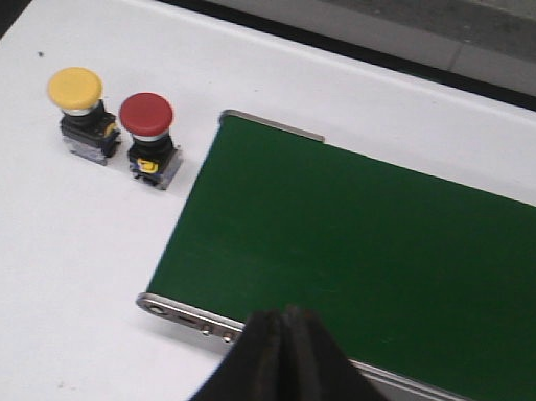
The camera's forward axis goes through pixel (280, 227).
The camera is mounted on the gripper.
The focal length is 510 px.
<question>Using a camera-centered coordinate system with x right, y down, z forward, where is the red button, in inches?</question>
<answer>(-3.7, -3.2, 14.4)</answer>
